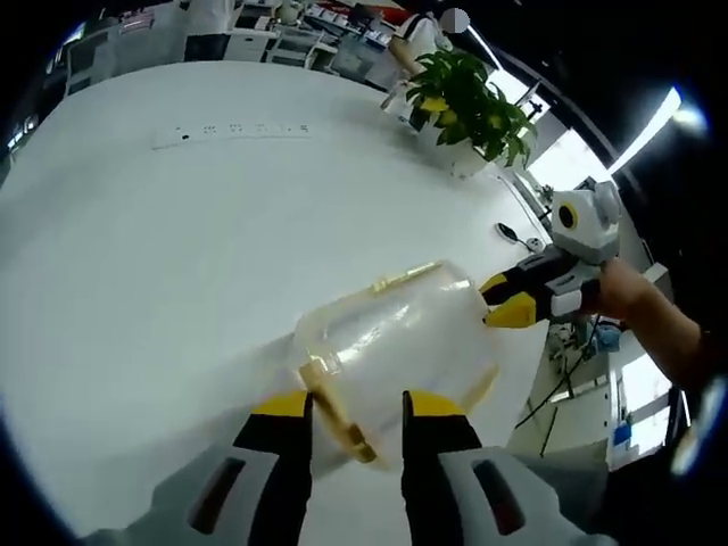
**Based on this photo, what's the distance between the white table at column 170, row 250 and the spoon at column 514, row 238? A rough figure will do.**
79 cm

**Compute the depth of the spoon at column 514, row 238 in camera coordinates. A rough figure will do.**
62 cm

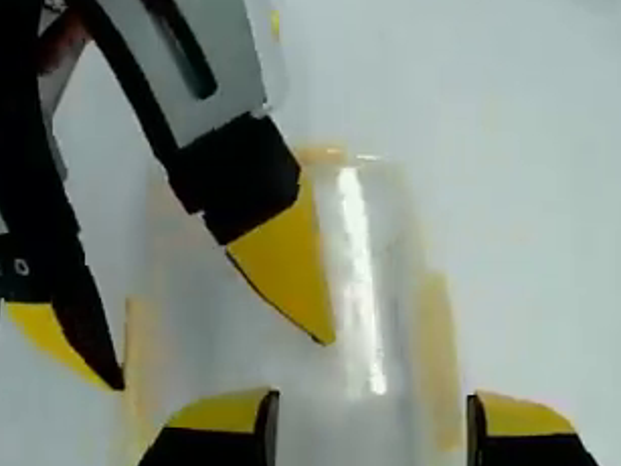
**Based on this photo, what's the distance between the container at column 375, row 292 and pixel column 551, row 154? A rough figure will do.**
15 cm

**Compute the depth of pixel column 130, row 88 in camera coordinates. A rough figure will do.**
8 cm

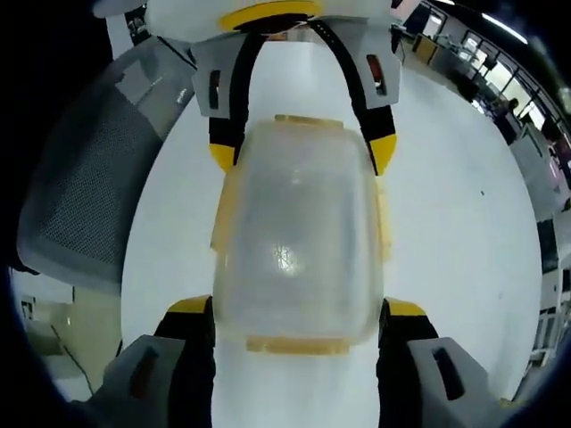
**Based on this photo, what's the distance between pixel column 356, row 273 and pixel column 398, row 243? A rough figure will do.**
6 cm

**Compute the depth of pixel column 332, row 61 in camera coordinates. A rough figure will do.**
35 cm

